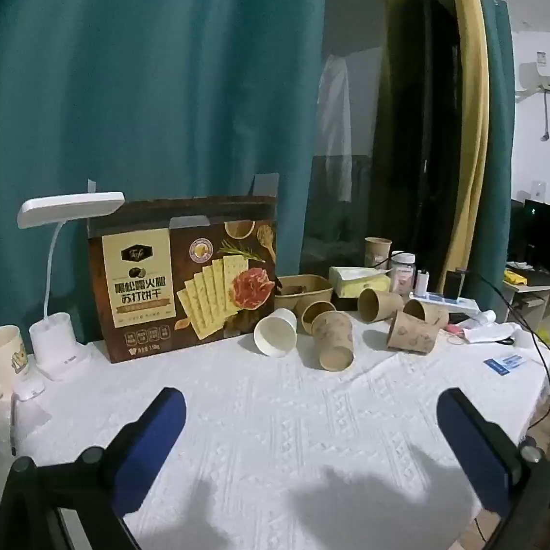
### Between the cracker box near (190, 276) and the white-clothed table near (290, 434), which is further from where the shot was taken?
The cracker box

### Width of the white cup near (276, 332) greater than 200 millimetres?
No

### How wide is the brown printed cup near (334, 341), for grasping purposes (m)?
About 0.061 metres

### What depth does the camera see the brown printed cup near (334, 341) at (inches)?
About 18.3 inches

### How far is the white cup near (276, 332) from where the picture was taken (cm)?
About 50.7 centimetres

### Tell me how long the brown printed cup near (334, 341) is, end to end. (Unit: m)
About 0.102 metres

